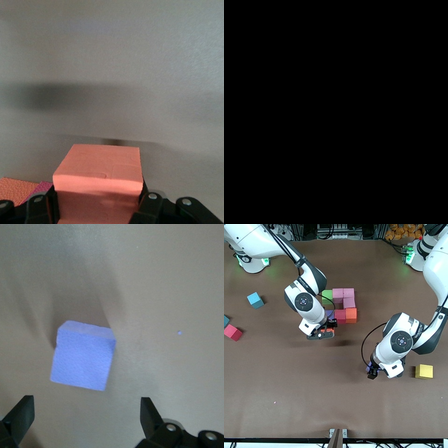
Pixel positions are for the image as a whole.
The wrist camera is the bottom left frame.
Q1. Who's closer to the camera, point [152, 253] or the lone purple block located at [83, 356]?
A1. Comparing point [152, 253] and the lone purple block located at [83, 356], the smaller distance from the camera belongs to the lone purple block located at [83, 356].

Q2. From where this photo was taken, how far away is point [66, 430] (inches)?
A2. The depth of point [66, 430] is 10.8 inches.

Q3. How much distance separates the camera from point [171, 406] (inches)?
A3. The camera sees point [171, 406] at a depth of 10.9 inches.

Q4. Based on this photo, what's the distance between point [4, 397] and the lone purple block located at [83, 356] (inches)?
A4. Measured point to point, point [4, 397] and the lone purple block located at [83, 356] are 6.3 inches apart.

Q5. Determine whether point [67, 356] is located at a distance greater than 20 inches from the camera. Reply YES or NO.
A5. NO.

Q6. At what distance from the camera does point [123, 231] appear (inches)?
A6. The distance between the lens and point [123, 231] is 8.3 inches.

